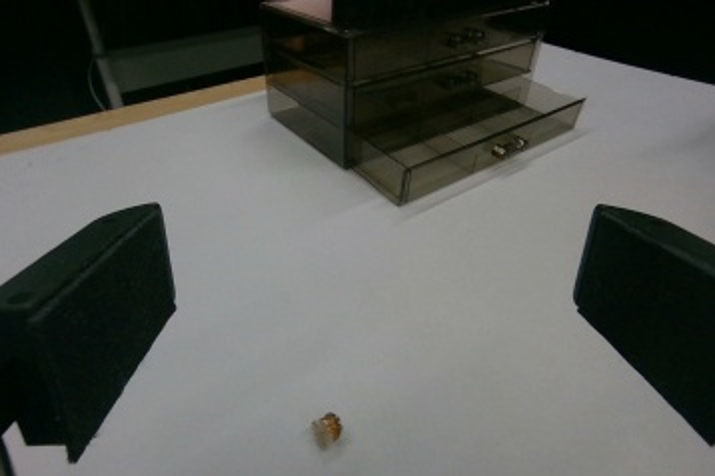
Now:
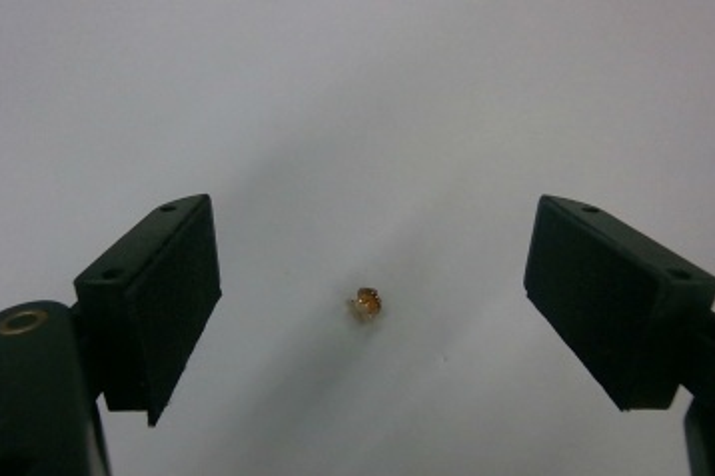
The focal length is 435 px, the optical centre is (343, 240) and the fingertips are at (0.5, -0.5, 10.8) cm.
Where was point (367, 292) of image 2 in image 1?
[331, 417]
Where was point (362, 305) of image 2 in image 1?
[325, 426]
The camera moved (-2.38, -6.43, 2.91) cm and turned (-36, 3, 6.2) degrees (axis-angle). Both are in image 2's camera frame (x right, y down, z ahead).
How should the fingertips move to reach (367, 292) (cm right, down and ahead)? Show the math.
Same point in image 1: (331, 417)
Lens distortion: small
With the camera's turn undone = (331, 417) rotated by (36, -3, -6.2) degrees = (312, 135)
Shift in y = 135 - 292 = -157 px
Pixels from centre = 135 - 240 = -105 px
Depth = (focal length * move down - pixels from centre * move ahead) / shift = (435 * (-6.43) - (-105) * 2.91) / (-157) = (-2797.05 - (-305.55)) / (-157) = -2491.5 / (-157) = 15.9 cm
Right of the camera = (x - centre x) * depth / focal length = (367 - 343) * 15.9 / 435 = 0.9 cm
Down from the camera = (y - centre y) * depth / focal length = (292 - 240) * 15.9 / 435 = 1.9 cm
Offset = (right, down, depth) - fingertips = (0.9, 1.9, 15.9) - (0.5, -0.5, 10.8) = (0.4, 2.4, 5.1) cm
Is that point where the fingertips would close? no
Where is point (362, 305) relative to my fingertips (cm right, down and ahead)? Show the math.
Same point in image 1: (325, 426)
Lens distortion: small
With the camera's turn undone = (325, 426) rotated by (36, -3, -6.2) degrees = (308, 143)
Shift in y = 143 - 305 = -162 px
Pixels from centre = 143 - 240 = -97 px
Depth = (focal length * move down - pixels from centre * move ahead) / shift = (435 * (-6.43) - (-97) * 2.91) / (-162) = (-2797.05 - (-282.27)) / (-162) = -2514.78 / (-162) = 15.5 cm
Right of the camera = (x - centre x) * depth / focal length = (362 - 343) * 15.5 / 435 = 0.7 cm
Down from the camera = (y - centre y) * depth / focal length = (305 - 240) * 15.5 / 435 = 2.3 cm
Offset = (right, down, depth) - fingertips = (0.7, 2.3, 15.5) - (0.5, -0.5, 10.8) = (0.2, 2.8, 4.7) cm
Is that point where the fingertips would close? no
